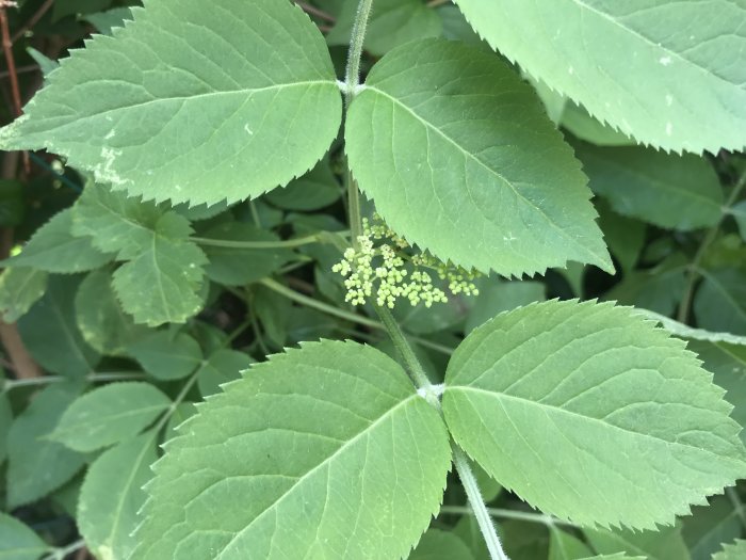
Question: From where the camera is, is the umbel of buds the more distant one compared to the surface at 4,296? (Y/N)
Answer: N

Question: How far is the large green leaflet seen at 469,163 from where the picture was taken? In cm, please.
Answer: 31.3 cm or so.

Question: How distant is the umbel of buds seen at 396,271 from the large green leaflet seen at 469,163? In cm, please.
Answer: Close to 4.5 cm.

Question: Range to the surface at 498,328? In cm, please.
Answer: Estimated at 32.7 cm.

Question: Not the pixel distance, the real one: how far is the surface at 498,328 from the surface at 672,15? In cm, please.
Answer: About 10.6 cm, straight-line.

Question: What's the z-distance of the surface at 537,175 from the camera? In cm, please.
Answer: It's about 31.4 cm away.

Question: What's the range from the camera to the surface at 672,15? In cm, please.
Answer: Around 30.3 cm.

